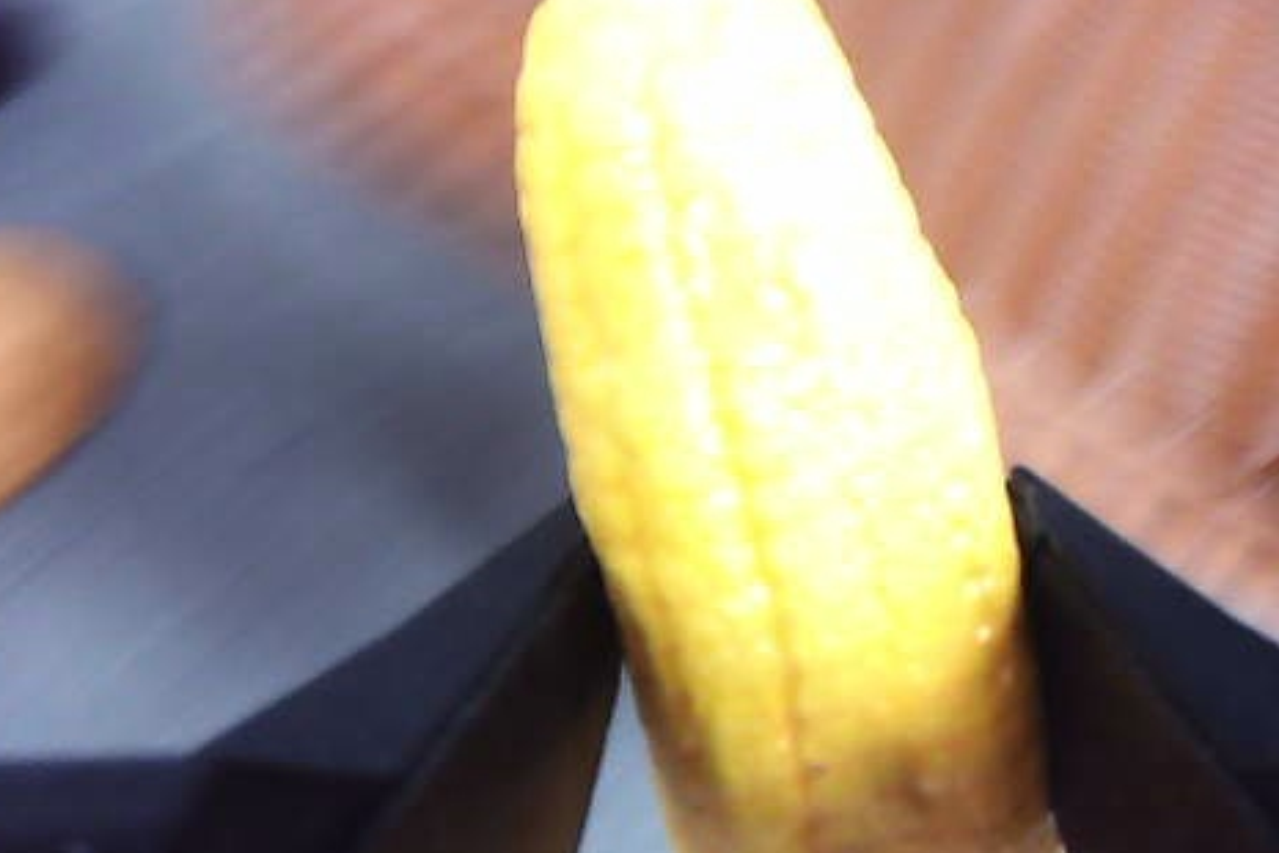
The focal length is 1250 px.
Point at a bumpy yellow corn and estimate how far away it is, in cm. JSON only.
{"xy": [757, 452], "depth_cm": 9.5}
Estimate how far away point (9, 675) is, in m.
0.31
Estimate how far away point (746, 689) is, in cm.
9.9
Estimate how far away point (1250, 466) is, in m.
0.33
